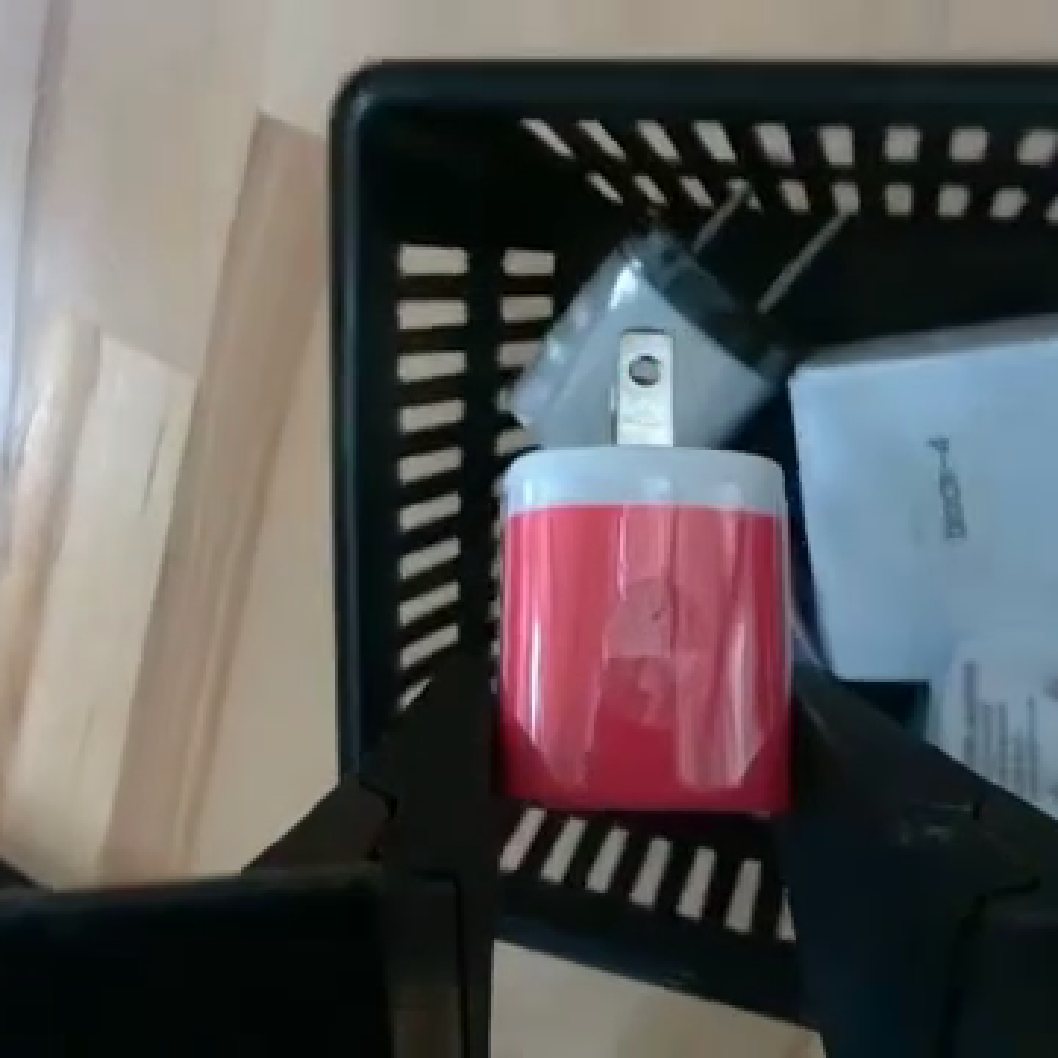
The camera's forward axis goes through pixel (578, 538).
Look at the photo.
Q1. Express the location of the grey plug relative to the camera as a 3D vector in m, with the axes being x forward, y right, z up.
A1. (0.126, 0.000, 0.021)

